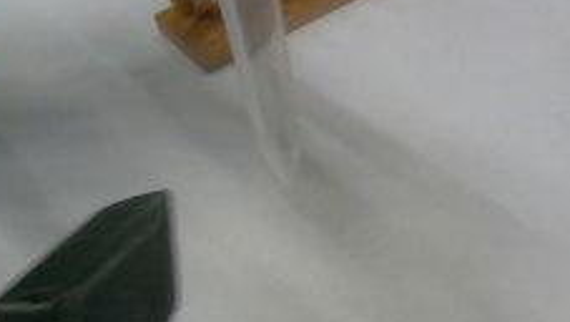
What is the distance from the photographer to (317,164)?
292 mm

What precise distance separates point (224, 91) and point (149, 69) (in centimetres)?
6.1

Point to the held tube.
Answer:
[257, 54]

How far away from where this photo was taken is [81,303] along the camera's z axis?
66mm

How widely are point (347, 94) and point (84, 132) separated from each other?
0.158 meters

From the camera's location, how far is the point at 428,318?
0.221 metres

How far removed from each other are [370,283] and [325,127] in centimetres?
10.5

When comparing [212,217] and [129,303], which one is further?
[212,217]

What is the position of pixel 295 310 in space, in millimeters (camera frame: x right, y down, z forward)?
(5, 64, 233)

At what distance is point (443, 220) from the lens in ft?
0.836

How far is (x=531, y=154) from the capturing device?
0.276m

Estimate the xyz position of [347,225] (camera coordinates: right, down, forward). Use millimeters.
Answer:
(31, 31, 261)

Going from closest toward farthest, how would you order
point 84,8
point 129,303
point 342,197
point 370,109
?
1. point 129,303
2. point 342,197
3. point 370,109
4. point 84,8

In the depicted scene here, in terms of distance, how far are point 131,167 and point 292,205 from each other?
9.6cm

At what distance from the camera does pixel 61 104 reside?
1.180 feet

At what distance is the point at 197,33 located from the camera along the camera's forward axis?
1.207 feet

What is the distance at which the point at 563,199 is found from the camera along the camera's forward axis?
25.2 centimetres

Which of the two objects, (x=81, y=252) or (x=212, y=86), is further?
(x=212, y=86)
